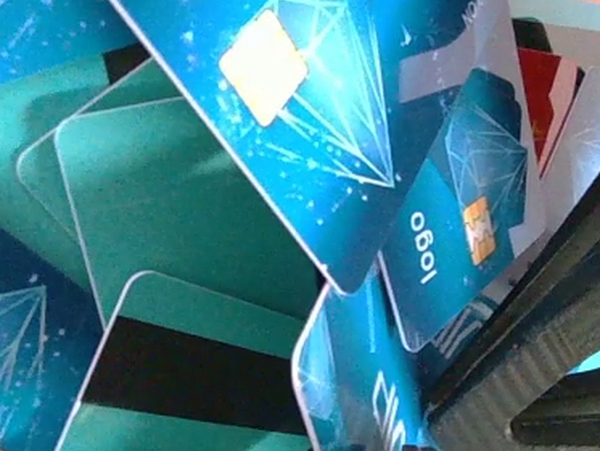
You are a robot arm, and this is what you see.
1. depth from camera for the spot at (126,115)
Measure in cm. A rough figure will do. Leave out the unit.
8
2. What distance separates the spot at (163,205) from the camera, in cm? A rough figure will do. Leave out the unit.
9
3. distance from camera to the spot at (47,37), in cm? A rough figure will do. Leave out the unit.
8
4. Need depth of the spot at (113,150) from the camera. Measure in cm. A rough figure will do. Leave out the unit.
8
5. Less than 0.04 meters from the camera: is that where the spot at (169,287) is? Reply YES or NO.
NO
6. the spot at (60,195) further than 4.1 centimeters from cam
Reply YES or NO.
YES
